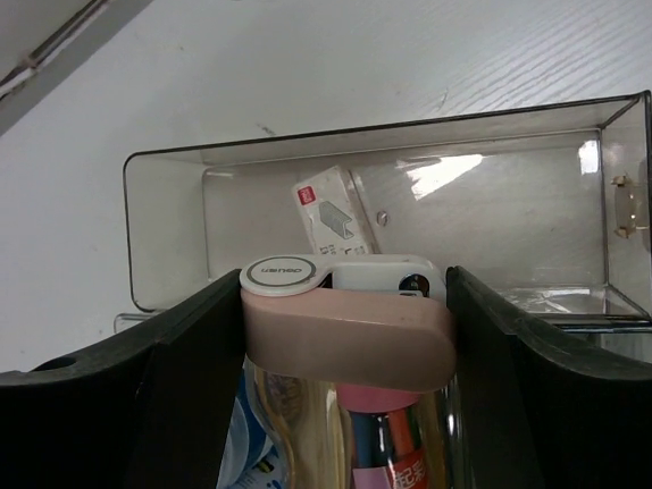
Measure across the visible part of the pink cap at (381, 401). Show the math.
Real size ~ 3.4 cm
Endpoints: (337, 396), (409, 405)
Size in the image = sqrt((409 - 337)**2 + (405 - 396)**2) = 73 px
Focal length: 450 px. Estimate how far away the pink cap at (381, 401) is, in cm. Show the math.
Depth = focal length * real size / size in the image = 450 * 3.4 / 73 = 21.0 cm
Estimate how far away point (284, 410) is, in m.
0.217
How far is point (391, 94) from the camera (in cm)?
24.0
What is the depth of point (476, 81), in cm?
22.8
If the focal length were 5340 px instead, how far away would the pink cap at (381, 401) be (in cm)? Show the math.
Depth = focal length * real size / size in the image = 5340 * 3.4 / 73 = 248.7 cm
